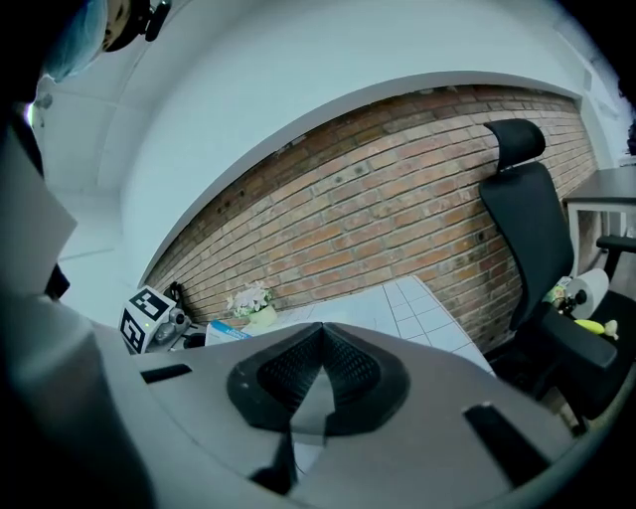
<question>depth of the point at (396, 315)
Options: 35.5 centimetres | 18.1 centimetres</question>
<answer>35.5 centimetres</answer>
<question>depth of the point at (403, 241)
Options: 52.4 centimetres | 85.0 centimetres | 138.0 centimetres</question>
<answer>52.4 centimetres</answer>
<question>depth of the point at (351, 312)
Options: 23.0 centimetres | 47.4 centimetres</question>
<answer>47.4 centimetres</answer>
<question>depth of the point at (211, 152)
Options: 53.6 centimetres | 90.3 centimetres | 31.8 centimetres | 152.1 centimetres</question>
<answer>53.6 centimetres</answer>
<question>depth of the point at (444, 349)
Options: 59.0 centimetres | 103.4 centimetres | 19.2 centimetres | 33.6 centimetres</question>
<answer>19.2 centimetres</answer>
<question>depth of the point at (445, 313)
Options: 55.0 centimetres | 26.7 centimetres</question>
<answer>26.7 centimetres</answer>
